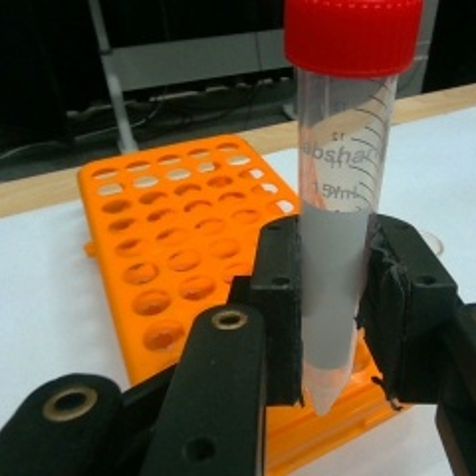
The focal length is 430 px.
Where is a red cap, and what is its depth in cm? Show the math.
Pixel: (350, 36)
Endpoints: (286, 38), (415, 38)
Apparent size = 415 - 286 = 129 px
Real size: about 1.8 cm
Depth = focal length * real size / apparent size = 430 * 1.8 / 129 = 6.0 cm
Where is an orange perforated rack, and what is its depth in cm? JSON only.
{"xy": [181, 199], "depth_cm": 27.5}
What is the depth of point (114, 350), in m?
0.241
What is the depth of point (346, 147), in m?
0.065
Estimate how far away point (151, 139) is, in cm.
176.9
